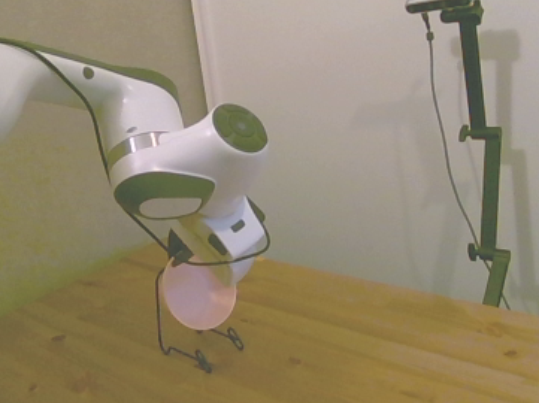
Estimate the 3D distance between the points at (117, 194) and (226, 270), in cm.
21.4
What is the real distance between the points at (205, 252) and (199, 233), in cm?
6.4
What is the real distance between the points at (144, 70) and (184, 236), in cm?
25.0
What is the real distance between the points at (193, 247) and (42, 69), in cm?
33.8
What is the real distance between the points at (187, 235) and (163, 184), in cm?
20.5
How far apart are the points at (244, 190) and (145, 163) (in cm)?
12.8
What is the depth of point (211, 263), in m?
0.800
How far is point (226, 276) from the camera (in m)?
0.787
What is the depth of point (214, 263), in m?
0.795
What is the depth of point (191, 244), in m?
0.813
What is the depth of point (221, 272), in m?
0.792
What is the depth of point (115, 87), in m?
0.657
